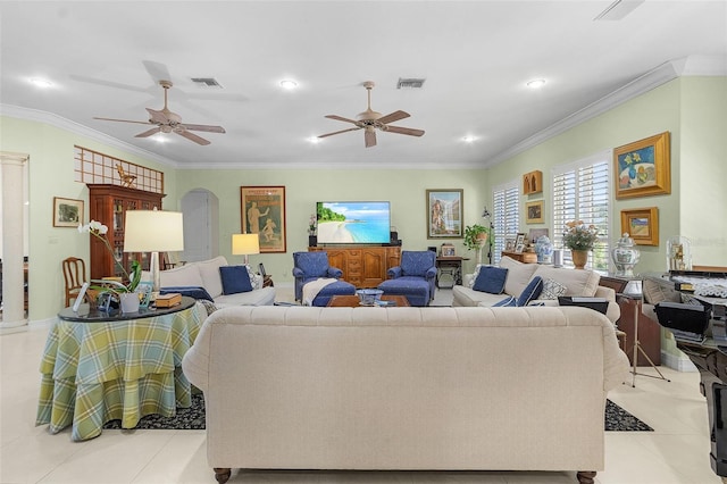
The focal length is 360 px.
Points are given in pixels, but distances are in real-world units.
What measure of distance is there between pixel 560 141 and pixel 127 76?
5.36 meters

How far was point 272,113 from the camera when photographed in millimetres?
4668

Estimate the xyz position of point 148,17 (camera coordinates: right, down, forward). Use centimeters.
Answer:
(-156, -162, 262)

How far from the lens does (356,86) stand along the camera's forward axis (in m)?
3.84

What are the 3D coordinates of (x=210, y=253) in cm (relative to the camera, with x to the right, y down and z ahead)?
(-367, 29, 870)

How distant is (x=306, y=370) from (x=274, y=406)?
0.77 feet

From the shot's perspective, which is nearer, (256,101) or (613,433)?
(613,433)

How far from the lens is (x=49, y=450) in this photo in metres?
2.13

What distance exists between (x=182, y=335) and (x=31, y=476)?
988mm

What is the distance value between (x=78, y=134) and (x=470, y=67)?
551 centimetres

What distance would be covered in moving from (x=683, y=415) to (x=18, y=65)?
6.22 m

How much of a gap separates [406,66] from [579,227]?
8.92ft

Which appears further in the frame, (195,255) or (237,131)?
(195,255)

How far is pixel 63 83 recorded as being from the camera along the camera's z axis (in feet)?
12.4

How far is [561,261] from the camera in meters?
5.04

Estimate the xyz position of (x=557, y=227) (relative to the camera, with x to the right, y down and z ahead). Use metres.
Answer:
(2.76, -0.20, 5.16)

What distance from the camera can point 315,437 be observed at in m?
1.75

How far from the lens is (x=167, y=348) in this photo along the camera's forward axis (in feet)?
7.88

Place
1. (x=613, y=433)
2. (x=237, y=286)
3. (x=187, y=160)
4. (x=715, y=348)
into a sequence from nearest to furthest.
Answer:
(x=715, y=348)
(x=613, y=433)
(x=237, y=286)
(x=187, y=160)

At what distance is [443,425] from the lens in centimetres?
173

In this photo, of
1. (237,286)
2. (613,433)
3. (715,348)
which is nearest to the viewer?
(715,348)

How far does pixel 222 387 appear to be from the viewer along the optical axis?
5.71 ft

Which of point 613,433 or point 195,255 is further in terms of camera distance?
point 195,255
